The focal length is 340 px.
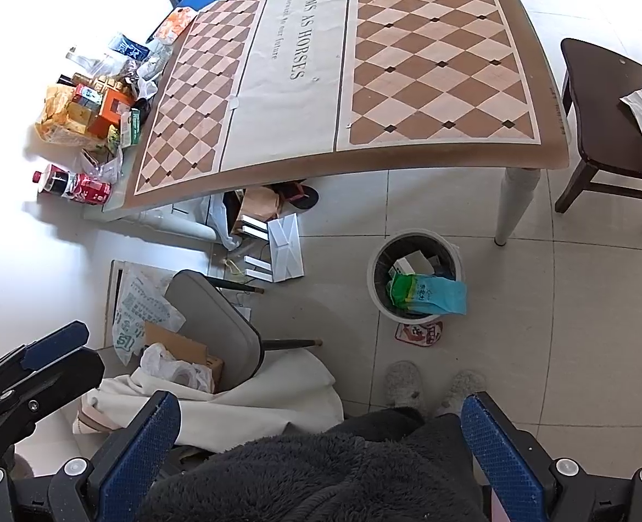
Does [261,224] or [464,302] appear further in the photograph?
[261,224]

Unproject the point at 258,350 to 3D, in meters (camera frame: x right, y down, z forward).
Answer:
(-0.161, 0.229, 0.855)

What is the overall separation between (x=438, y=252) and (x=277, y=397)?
61.2cm

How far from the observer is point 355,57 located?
54.7 cm

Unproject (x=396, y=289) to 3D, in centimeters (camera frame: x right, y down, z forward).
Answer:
(19.9, 7.2, 88.3)

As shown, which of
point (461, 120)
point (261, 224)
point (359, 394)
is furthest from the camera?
point (261, 224)

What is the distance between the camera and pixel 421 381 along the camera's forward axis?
1.039m

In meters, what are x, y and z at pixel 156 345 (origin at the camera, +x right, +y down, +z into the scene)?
(-0.412, 0.203, 0.767)

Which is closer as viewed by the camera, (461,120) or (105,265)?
(461,120)

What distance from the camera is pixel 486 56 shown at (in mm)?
441

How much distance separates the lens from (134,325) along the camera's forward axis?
841 millimetres

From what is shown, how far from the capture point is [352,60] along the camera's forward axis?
21.61 inches

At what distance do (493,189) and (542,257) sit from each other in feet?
0.961

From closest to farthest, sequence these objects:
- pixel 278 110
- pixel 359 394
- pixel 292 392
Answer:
pixel 278 110, pixel 292 392, pixel 359 394

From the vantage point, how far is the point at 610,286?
82.5 centimetres

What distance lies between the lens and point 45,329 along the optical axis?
0.732 m

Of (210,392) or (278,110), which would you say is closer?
(278,110)

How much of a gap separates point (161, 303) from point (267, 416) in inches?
16.52

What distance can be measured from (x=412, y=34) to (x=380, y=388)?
102.9 centimetres

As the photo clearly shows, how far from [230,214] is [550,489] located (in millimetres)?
1352

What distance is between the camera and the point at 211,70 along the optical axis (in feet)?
2.411

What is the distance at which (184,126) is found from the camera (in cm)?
71.9

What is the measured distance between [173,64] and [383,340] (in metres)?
1.132
